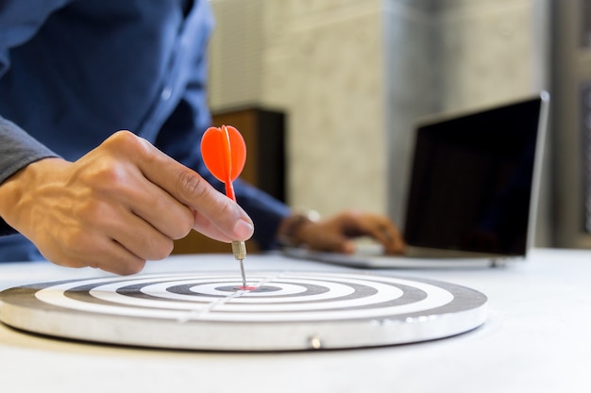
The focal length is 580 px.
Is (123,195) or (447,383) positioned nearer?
(447,383)

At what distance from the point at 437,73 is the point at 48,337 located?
297cm

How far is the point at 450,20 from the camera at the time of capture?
3045 mm

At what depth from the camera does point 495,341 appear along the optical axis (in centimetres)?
40

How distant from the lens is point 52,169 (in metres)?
0.63

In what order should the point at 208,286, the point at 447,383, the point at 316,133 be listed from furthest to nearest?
the point at 316,133 > the point at 208,286 > the point at 447,383

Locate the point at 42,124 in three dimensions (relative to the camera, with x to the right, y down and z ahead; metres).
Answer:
(-0.55, -0.16, 1.27)

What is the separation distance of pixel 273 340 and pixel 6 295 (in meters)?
0.25

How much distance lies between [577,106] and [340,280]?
2.43 m

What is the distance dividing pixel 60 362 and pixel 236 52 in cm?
363

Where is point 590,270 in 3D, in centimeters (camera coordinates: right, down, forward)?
(47, 12, 94)

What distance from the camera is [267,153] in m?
3.45

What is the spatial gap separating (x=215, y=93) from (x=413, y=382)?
3835 millimetres

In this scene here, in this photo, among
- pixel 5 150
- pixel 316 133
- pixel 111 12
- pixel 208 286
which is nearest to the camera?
pixel 208 286

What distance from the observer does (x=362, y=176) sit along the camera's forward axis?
3.09 m

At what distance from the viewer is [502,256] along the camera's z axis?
3.42 feet

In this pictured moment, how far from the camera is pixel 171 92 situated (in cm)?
134

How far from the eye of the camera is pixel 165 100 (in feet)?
4.36

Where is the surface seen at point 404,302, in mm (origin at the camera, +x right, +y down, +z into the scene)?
(81, 78, 433)

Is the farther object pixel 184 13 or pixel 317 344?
pixel 184 13

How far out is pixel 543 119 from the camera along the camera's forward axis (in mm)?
1055

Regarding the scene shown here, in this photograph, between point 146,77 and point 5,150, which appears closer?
point 5,150

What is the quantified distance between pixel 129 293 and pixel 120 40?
3.07 feet
